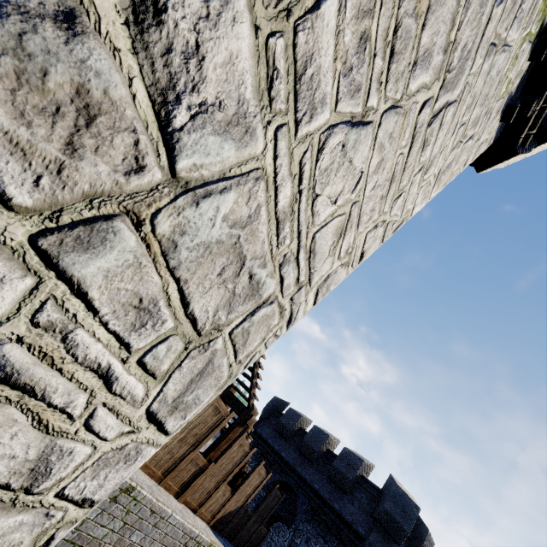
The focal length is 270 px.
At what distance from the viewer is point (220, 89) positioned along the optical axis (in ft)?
4.08

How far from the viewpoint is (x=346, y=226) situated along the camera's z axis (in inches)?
112

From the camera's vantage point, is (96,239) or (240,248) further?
(240,248)

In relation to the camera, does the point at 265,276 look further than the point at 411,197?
No

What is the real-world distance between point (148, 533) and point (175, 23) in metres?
8.13

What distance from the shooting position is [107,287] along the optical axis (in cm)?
131

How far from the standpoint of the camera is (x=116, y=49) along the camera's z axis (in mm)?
930

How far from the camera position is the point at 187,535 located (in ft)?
21.3

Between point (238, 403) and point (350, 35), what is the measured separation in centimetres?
991

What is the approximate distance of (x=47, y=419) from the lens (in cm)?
141

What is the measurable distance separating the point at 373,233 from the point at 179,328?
2700 millimetres

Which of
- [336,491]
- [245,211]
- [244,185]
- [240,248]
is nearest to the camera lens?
[244,185]

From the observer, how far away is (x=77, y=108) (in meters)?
0.93

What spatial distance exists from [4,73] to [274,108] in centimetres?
111

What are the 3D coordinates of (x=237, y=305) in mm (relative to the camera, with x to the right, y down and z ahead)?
(-283, 250, 2131)

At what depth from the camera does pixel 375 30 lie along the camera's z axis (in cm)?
178

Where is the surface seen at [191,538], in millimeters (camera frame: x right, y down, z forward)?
(-1990, 6402, 6598)

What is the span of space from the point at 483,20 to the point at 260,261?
3.52 m

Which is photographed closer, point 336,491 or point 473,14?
point 473,14

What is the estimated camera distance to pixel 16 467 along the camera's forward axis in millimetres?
1420

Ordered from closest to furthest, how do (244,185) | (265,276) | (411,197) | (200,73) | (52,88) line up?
(52,88) → (200,73) → (244,185) → (265,276) → (411,197)

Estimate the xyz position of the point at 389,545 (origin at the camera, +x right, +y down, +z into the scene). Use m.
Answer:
(5.14, 12.08, 12.14)

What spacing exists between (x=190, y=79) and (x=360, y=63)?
130cm
